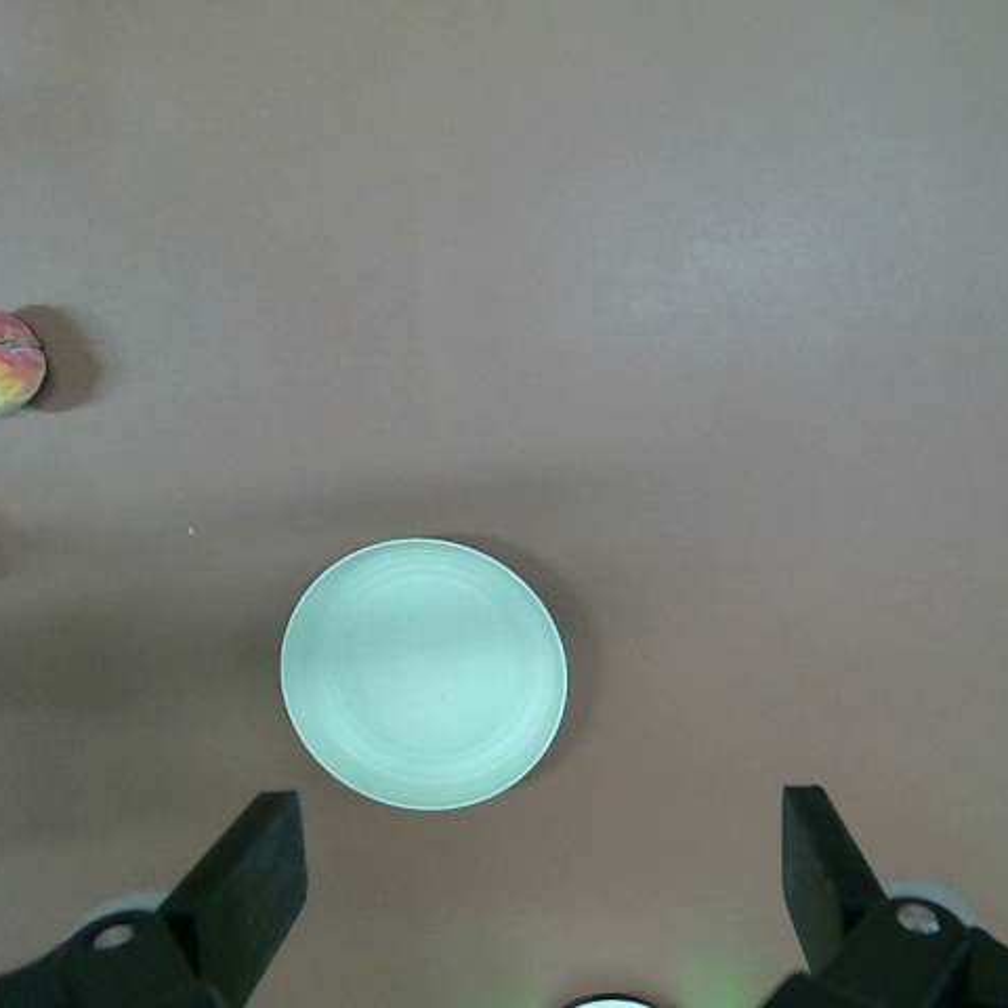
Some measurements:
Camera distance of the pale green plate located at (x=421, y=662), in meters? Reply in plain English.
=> The z-distance from the camera to the pale green plate located at (x=421, y=662) is 0.646 m.
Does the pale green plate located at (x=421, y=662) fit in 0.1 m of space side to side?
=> No.
